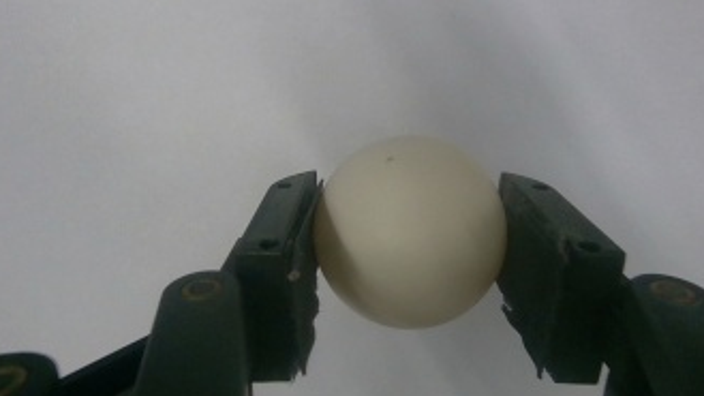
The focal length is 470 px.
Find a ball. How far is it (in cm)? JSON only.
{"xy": [409, 221], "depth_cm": 7.2}
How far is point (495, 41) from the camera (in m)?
0.20
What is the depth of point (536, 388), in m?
0.19
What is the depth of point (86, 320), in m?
0.18
